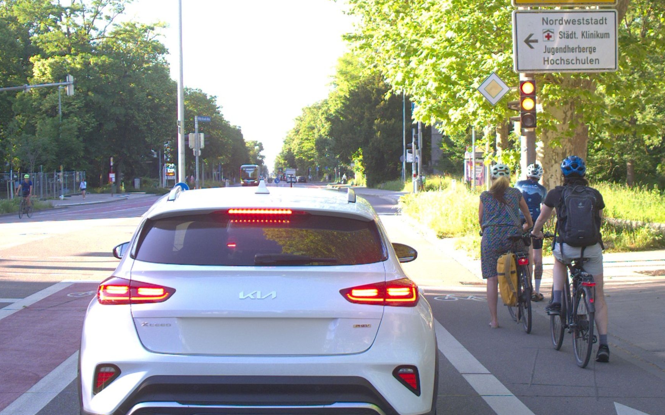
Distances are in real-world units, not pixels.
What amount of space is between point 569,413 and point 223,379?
365 cm

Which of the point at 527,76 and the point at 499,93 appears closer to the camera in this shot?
the point at 499,93

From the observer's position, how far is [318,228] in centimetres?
649

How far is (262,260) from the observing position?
6229mm

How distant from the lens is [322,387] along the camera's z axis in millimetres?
6101

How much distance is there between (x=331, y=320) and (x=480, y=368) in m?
4.98

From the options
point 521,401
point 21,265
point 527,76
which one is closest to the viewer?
point 521,401

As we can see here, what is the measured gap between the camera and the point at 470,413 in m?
8.79

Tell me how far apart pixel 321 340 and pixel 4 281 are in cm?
1369

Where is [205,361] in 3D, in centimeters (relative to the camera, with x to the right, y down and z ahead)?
(-59, 71, 610)

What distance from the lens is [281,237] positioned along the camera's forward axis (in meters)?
6.45

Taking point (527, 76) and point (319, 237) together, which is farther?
point (527, 76)

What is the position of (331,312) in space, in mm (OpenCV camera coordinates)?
(-5, 488, 6149)

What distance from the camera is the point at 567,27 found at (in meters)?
22.2

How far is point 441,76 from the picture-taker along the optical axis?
77.9ft

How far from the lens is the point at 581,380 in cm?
1036

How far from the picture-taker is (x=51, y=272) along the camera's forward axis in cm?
2101

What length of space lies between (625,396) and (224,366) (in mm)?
4490

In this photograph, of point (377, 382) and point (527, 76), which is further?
point (527, 76)

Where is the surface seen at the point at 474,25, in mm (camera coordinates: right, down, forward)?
(2561, -3262, 23778)

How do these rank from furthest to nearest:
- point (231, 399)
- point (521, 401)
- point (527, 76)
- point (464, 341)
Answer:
point (527, 76)
point (464, 341)
point (521, 401)
point (231, 399)

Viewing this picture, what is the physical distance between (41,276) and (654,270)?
9.43 meters

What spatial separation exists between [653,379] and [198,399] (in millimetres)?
5357
